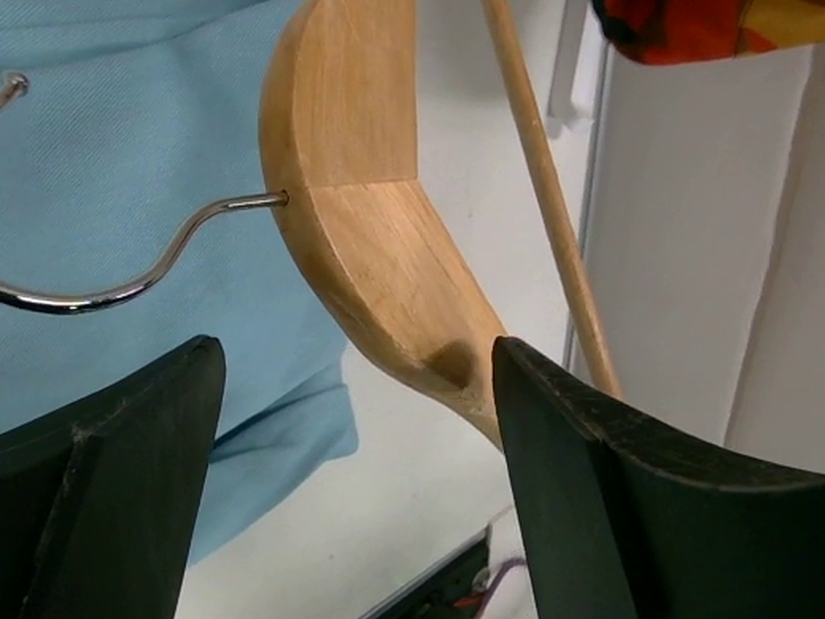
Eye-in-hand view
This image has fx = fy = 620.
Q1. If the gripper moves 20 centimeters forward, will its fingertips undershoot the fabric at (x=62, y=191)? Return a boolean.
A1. false

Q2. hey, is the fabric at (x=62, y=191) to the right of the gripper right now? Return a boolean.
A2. false

